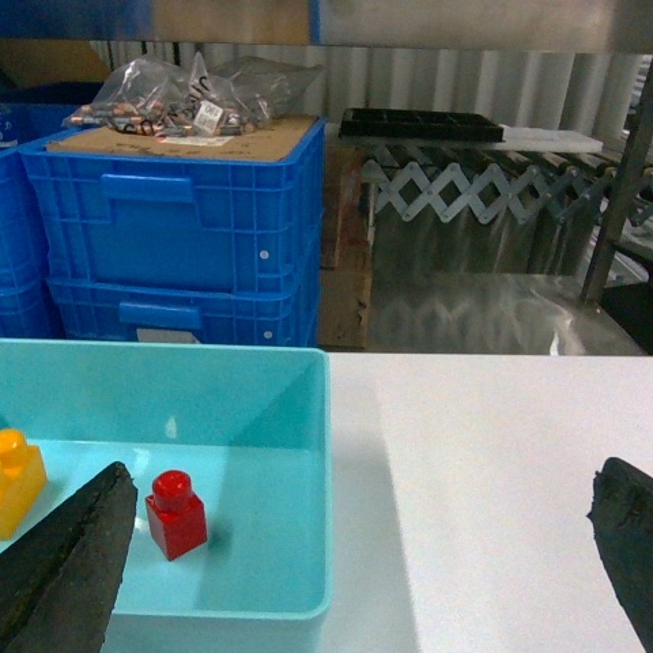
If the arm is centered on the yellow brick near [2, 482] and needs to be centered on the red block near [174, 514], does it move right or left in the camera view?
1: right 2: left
1
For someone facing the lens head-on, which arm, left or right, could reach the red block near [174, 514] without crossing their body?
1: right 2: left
1
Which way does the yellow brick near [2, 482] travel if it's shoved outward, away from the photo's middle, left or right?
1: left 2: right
1
